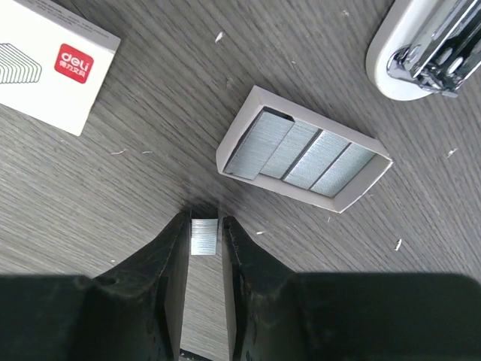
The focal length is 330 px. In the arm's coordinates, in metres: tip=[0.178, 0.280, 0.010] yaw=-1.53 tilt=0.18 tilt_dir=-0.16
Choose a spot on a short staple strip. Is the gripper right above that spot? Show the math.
Short staple strip: at (204, 236)
Where the gripper would land: (204, 218)
Error right in the picture ≈ 0.001 m
Error up in the picture ≈ -0.010 m
Picture right, in the arm's axes = (cos(yaw), sin(yaw)) = (cos(-1.53), sin(-1.53)) = (0.041, -0.999)
Picture up, in the arm's axes = (-sin(yaw), cos(yaw)) = (0.999, 0.041)
Move = error right × picture right + error up × picture up = 0.001 × (0.041, -0.999) + (-0.010) × (0.999, 0.041) = (-0.010, -0.001) m
Target = tip + move = (0.178, 0.280) + (-0.010, -0.001) = (0.168, 0.279) m
Distance to move = √((-0.010)² + (-0.001)²) = 0.010 m
Lined up (within 0.02 m)? 0.010 < 0.02, so yes
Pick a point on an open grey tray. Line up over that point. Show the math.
Open grey tray: at (239, 135)
Where the gripper would land: (204, 218)
Error right in the picture ≈ 0.011 m
Error up in the picture ≈ 0.054 m
Picture right, in the arm's axes = (cos(yaw), sin(yaw)) = (cos(-1.53), sin(-1.53)) = (0.041, -0.999)
Picture up, in the arm's axes = (-sin(yaw), cos(yaw)) = (0.999, 0.041)
Move = error right × picture right + error up × picture up = 0.011 × (0.041, -0.999) + 0.054 × (0.999, 0.041) = (0.054, -0.009) m
Target = tip + move = (0.178, 0.280) + (0.054, -0.009) = (0.232, 0.271) m
Distance to move = √(0.054² + (-0.009)²) = 0.055 m
Lined up before the move (within 0.02 m)? 0.055 ≥ 0.02, so no
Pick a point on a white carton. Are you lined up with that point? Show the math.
White carton: at (3, 56)
Where the gripper would land: (204, 218)
Error right in the picture ≈ -0.051 m
Error up in the picture ≈ 0.080 m
Picture right, in the arm's axes = (cos(yaw), sin(yaw)) = (cos(-1.53), sin(-1.53)) = (0.041, -0.999)
Picture up, in the arm's axes = (-sin(yaw), cos(yaw)) = (0.999, 0.041)
Move = error right × picture right + error up × picture up = -0.051 × (0.041, -0.999) + 0.080 × (0.999, 0.041) = (0.078, 0.054) m
Target = tip + move = (0.178, 0.280) + (0.078, 0.054) = (0.256, 0.334) m
Distance to move = √(0.078² + 0.054²) = 0.095 m
Lined up (within 0.02 m)? 0.095 ≥ 0.02, so no
